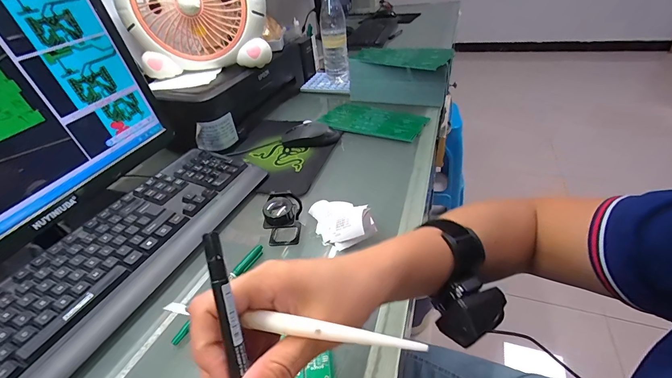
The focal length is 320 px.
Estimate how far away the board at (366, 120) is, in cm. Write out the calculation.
Endpoints: (326, 113), (422, 130)
True span ≈ 20.9 cm
Span in pixels = √((422 - 326)² + (130 - 113)²) = 97 px
Distance from the camera = focal length · true span / span in pixels = 320 · 20.9 / 97 = 68.9 cm
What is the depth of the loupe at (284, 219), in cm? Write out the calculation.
Endpoints: (282, 192), (282, 245)
True span ≈ 7.3 cm
Span in pixels = 245 - 192 = 53 px
Distance from the camera = focal length · true span / span in pixels = 320 · 7.3 / 53 = 44.1 cm
